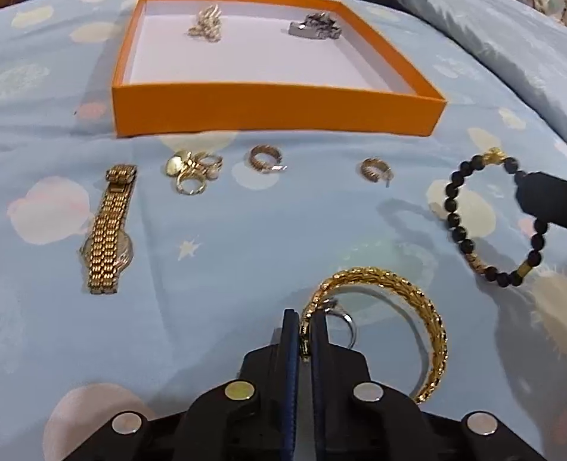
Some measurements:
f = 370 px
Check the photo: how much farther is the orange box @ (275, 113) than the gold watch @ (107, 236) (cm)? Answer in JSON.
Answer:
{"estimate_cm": 5.3}
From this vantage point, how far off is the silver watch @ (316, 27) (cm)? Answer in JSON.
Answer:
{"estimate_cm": 31.6}
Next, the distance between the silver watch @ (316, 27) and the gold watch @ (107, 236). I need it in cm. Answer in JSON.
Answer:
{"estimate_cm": 28.3}
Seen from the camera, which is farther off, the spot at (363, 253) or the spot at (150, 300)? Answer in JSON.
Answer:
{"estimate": "spot at (363, 253)"}
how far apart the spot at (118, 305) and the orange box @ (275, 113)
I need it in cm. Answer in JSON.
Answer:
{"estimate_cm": 12.9}
